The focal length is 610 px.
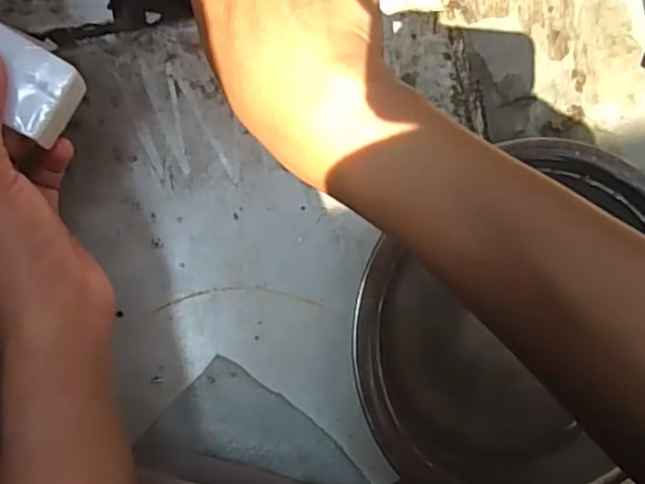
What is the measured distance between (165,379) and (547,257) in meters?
0.285

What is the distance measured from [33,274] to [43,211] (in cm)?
2.7

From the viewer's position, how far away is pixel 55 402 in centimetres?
25.6

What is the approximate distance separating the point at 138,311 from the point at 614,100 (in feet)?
1.205

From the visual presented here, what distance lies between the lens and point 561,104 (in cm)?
43.9

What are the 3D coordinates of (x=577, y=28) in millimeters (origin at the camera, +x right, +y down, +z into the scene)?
(186, -156, 439)

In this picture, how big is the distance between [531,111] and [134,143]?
0.275 metres

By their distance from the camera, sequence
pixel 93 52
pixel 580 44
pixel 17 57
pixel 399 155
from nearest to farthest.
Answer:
pixel 399 155 < pixel 17 57 < pixel 93 52 < pixel 580 44

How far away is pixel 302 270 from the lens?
16.36 inches

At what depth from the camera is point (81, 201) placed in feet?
1.294

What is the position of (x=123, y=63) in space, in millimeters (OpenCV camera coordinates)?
(-127, -114, 399)

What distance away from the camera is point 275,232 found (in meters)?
0.412

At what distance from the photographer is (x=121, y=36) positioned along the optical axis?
1.317ft

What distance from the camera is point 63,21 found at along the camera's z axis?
1.294 feet

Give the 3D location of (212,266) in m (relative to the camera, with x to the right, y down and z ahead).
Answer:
(-0.073, 0.016, 0.408)

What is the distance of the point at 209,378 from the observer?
40.0 centimetres

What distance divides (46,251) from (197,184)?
0.529ft

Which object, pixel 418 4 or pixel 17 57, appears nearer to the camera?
pixel 17 57

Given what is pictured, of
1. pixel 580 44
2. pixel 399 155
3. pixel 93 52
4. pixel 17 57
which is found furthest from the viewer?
pixel 580 44

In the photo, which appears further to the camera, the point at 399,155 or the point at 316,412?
the point at 316,412

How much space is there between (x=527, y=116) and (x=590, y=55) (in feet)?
0.219

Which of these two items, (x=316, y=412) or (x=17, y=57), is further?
(x=316, y=412)

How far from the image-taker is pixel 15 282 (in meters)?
0.248
